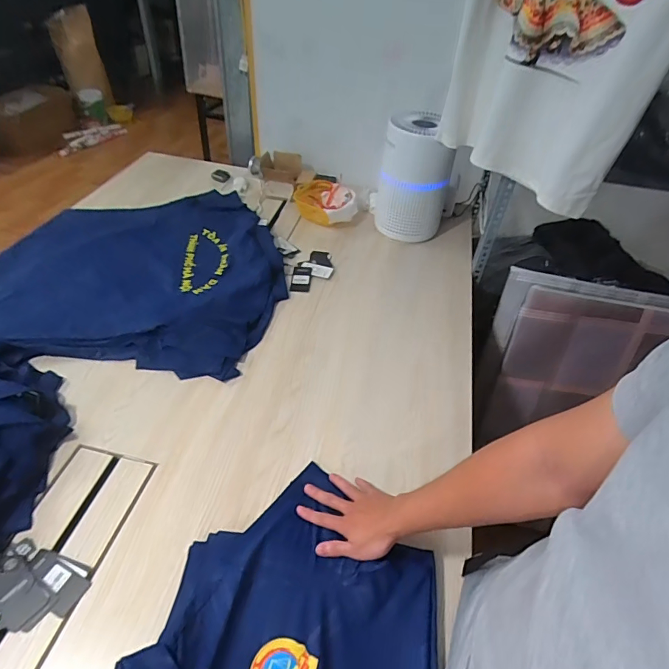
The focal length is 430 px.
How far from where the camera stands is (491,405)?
1184 mm

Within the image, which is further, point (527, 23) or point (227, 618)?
point (527, 23)

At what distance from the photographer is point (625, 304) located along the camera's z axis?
1.045 m

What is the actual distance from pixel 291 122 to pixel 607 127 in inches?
33.86

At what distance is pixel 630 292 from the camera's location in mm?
1075

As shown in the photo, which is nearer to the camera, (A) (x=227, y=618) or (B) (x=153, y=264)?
(A) (x=227, y=618)

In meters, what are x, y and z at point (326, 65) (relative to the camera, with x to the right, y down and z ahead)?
(-0.017, -0.586, 0.948)

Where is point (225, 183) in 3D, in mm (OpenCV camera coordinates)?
(-364, -507, 1458)

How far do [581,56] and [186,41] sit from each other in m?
1.854

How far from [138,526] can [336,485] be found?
1.004 ft

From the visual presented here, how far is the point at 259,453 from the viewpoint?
2.475 ft

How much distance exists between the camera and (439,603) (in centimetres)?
60.9

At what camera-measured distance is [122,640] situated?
21.69 inches

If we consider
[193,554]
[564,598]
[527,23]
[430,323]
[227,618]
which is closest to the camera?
[564,598]

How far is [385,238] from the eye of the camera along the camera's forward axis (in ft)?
3.939

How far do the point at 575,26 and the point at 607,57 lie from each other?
7.9cm

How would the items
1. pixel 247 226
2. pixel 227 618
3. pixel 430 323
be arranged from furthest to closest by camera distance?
pixel 247 226, pixel 430 323, pixel 227 618

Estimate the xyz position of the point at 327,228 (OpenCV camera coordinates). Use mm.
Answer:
(-21, -312, 1277)

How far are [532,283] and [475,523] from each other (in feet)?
2.566

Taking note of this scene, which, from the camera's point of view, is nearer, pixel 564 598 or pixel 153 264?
pixel 564 598

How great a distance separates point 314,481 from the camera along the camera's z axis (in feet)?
2.367

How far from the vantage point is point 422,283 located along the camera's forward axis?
1.148m

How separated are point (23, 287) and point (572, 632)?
117.9cm
